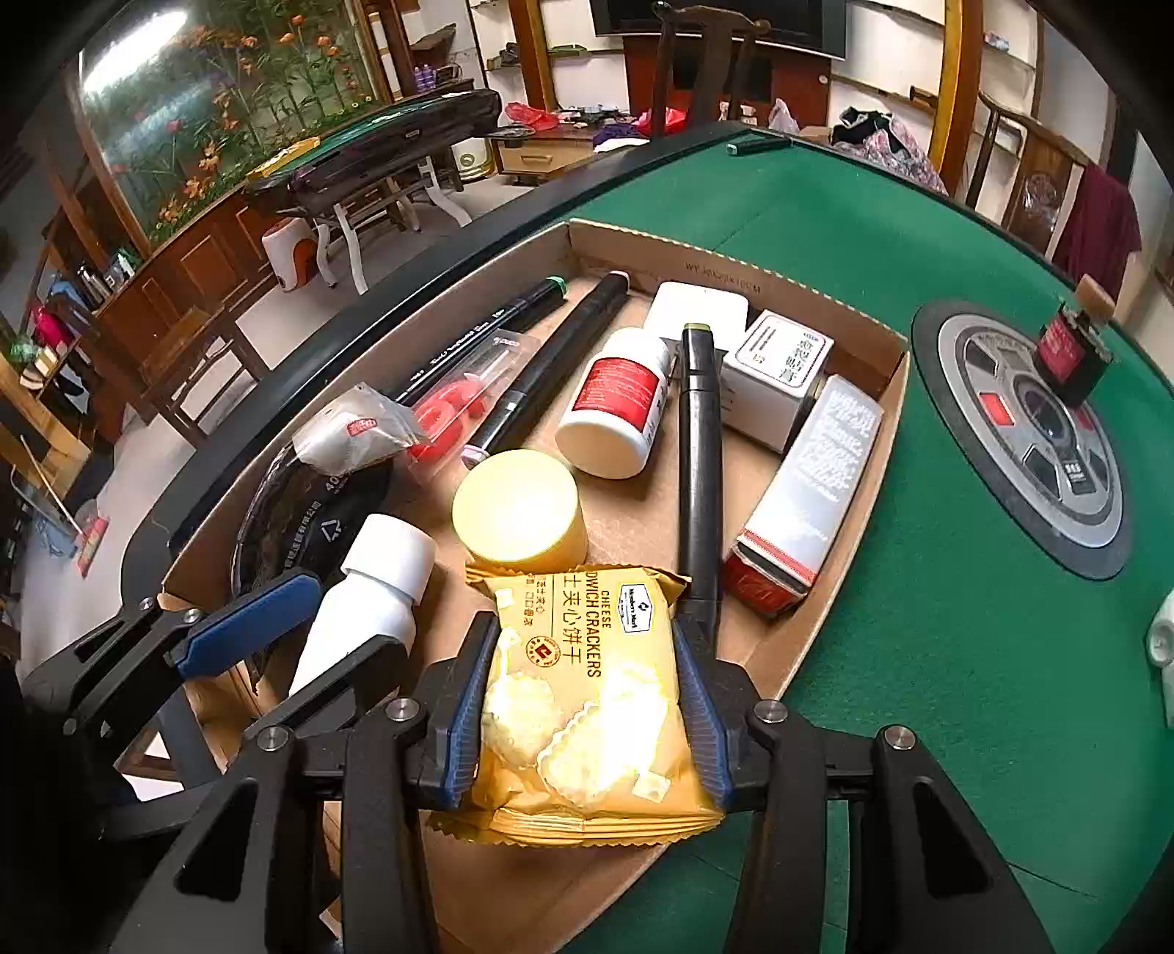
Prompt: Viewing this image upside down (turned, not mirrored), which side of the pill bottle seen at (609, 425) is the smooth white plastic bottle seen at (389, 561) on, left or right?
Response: right

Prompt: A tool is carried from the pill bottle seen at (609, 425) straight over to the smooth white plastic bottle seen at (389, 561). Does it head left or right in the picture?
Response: left

